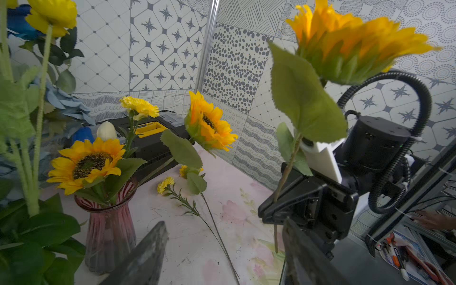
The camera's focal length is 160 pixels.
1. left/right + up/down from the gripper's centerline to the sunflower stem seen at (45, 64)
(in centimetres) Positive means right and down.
-21.1, -7.6
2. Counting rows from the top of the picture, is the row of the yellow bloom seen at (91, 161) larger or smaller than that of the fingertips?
smaller
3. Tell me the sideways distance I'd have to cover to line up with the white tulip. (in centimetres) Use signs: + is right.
-24.6
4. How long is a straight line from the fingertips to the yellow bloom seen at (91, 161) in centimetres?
26.0
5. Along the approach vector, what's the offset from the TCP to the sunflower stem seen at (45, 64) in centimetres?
14.2
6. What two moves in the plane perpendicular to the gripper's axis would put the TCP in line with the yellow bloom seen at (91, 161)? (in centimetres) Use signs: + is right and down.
-20.9, 5.5
